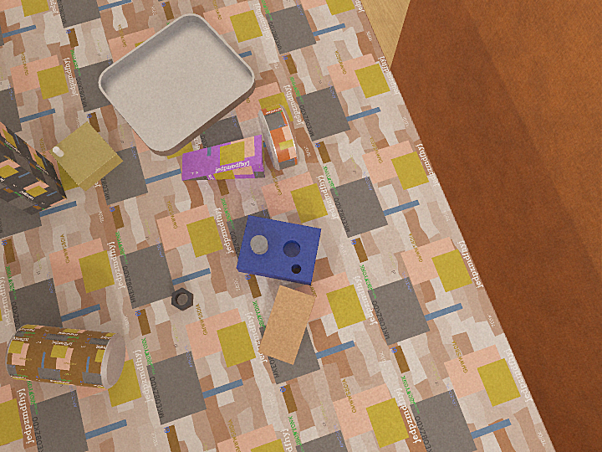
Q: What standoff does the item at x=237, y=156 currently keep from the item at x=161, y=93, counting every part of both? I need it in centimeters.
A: 0.7 cm
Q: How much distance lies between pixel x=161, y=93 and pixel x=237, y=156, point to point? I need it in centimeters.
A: 17.0 cm
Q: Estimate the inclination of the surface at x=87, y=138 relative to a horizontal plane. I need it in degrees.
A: 0 degrees
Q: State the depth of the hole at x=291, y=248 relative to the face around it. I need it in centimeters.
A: 1.5 cm
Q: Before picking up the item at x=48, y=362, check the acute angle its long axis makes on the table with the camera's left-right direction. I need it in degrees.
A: 6 degrees
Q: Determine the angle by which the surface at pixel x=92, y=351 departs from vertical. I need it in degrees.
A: 74 degrees
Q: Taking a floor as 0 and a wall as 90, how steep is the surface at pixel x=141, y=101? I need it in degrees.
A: 0 degrees
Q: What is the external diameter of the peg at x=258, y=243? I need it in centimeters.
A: 2.2 cm
